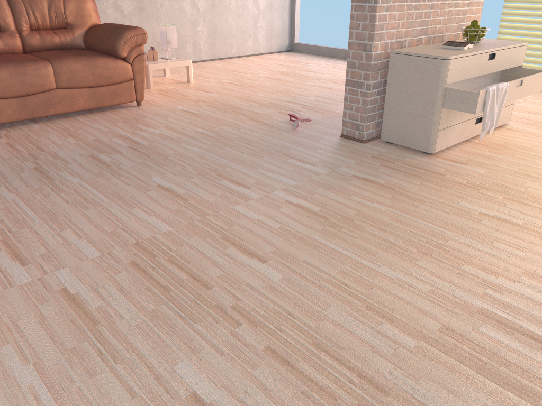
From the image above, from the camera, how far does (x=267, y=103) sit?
424 cm

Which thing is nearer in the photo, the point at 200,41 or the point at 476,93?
the point at 476,93

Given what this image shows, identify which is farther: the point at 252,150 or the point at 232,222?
the point at 252,150

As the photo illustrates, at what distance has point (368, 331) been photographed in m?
1.49

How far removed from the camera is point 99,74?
12.2 ft

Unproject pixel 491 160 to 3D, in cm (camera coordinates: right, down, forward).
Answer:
(137, -26, 293)

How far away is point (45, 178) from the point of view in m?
2.61

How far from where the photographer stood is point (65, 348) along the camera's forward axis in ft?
4.63

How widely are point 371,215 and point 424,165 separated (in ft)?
2.70

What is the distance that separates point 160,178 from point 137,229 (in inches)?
23.0

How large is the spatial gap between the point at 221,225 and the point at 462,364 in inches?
45.2

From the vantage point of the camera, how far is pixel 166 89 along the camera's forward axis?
475 centimetres

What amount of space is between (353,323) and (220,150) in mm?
1810

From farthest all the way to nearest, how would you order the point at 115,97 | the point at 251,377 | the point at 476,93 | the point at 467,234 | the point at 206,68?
the point at 206,68, the point at 115,97, the point at 476,93, the point at 467,234, the point at 251,377

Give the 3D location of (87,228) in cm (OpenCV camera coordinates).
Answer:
(-82, 11, 209)

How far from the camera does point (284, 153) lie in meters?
3.03

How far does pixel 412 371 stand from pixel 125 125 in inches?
114

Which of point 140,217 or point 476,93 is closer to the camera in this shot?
point 140,217

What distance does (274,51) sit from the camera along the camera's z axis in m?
7.20

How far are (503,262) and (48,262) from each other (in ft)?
5.88

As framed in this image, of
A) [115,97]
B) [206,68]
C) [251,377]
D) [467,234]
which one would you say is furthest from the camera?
[206,68]

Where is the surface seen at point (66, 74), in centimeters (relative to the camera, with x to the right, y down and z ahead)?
(-156, -98, 358)

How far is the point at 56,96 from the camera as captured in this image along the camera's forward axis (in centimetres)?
360
